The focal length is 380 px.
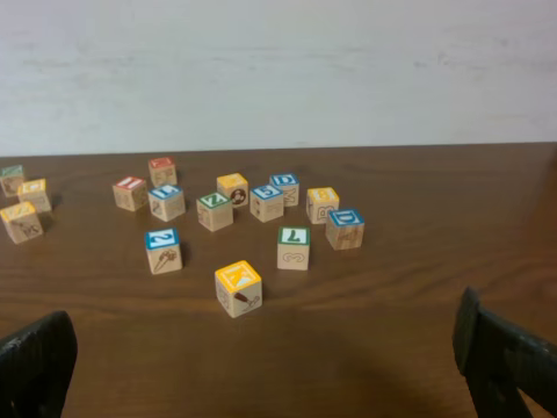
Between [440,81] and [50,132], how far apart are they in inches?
24.14

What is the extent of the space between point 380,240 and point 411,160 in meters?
0.227

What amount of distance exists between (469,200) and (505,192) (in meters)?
0.060

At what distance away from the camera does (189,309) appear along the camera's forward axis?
1.050 ft

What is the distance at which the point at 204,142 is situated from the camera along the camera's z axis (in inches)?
23.79

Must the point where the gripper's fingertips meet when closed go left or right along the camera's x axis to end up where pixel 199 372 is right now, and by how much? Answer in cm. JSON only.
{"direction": "left", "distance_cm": 5.3}

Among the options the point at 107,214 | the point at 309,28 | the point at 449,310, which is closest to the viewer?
the point at 449,310

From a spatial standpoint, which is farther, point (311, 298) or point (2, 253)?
point (2, 253)

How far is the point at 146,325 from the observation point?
0.303 m

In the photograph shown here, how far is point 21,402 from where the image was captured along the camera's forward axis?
0.070 m

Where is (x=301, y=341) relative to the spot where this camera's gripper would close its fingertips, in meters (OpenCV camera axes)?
(0.022, 0.068, 0.198)

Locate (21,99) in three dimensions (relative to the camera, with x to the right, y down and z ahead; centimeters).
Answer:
(-38.6, -16.5, 54.2)

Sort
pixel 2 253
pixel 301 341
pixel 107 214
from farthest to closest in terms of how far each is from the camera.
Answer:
pixel 107 214 > pixel 2 253 > pixel 301 341

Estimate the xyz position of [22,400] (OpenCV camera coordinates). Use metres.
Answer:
(-0.050, 0.037, 0.071)

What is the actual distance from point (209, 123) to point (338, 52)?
0.221 metres

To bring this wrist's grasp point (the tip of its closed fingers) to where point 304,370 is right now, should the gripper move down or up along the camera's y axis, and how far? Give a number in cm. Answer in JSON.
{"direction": "down", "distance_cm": 8.2}

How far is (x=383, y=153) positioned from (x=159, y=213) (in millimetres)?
361

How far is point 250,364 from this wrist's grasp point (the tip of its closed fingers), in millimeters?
198

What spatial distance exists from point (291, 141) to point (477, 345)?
0.549 meters

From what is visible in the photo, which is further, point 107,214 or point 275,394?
point 107,214

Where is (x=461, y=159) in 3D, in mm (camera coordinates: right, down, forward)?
(279, -76, 588)

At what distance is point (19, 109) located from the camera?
549 millimetres

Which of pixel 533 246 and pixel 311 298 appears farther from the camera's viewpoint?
pixel 533 246

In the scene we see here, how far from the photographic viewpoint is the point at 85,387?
0.257m

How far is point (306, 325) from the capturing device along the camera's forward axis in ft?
1.008

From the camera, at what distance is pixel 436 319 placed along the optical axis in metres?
0.315

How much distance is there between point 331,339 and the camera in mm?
296
